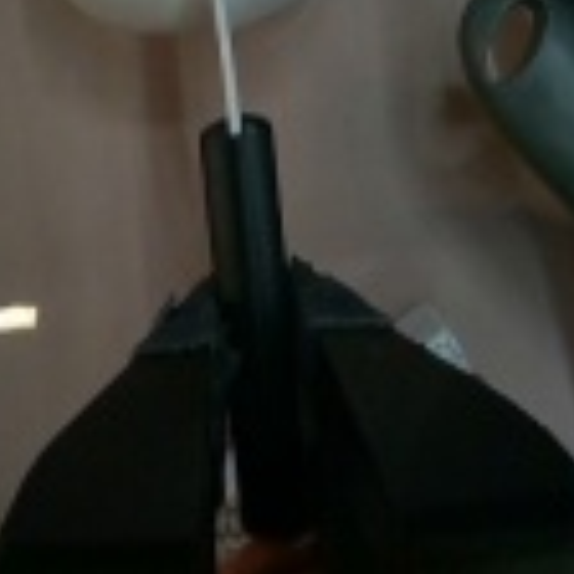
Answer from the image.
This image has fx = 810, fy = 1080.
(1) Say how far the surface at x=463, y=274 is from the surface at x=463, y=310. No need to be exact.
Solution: In the real scene, the surface at x=463, y=274 and the surface at x=463, y=310 are separated by 6 mm, point to point.
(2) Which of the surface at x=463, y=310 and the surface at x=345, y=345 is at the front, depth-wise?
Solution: Between the surface at x=463, y=310 and the surface at x=345, y=345, the one that comes first in depth is the surface at x=345, y=345.
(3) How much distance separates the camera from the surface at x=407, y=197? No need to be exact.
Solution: Along the camera's viewing axis, the surface at x=407, y=197 is 168 mm out.
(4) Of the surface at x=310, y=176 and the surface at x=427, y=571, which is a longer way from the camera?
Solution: When the surface at x=310, y=176 and the surface at x=427, y=571 are compared by camera distance, the farther is the surface at x=310, y=176.
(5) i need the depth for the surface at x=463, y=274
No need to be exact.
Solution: The distance from the camera to the surface at x=463, y=274 is 168 mm.
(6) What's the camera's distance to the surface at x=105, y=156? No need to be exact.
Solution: The estimated depth of the surface at x=105, y=156 from the camera is 167 mm.
